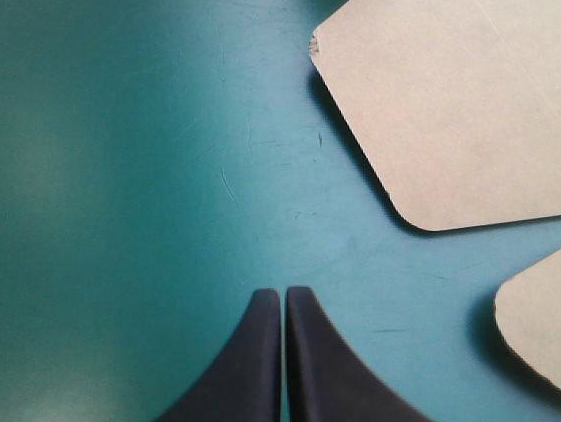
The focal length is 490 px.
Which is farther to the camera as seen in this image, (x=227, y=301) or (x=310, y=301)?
(x=227, y=301)

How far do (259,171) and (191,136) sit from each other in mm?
40

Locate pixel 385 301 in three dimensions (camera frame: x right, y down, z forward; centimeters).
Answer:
(4.6, 4.0, 21.9)

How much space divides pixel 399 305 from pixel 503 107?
10.0cm

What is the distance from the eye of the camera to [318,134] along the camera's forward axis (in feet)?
0.814

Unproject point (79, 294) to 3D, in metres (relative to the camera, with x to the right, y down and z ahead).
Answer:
(-0.089, 0.037, 0.222)

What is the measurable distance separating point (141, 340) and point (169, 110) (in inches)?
4.50

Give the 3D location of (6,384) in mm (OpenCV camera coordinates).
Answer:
(-114, 72, 210)

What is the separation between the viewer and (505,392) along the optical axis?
206 millimetres

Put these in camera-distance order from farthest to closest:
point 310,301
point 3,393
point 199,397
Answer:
point 3,393 > point 310,301 > point 199,397

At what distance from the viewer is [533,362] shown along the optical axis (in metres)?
0.208

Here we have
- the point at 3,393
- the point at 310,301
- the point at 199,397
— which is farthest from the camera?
the point at 3,393

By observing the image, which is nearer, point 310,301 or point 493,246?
point 310,301

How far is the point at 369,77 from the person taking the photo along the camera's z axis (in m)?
0.240

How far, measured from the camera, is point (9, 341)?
0.216 metres

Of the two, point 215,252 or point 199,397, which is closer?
point 199,397

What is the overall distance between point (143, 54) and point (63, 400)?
17.4 centimetres

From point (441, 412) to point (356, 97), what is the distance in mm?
144

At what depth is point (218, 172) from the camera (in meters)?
0.242

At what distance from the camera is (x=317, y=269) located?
225 millimetres

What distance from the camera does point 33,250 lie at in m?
0.229

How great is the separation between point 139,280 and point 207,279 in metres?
0.030

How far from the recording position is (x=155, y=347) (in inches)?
8.42
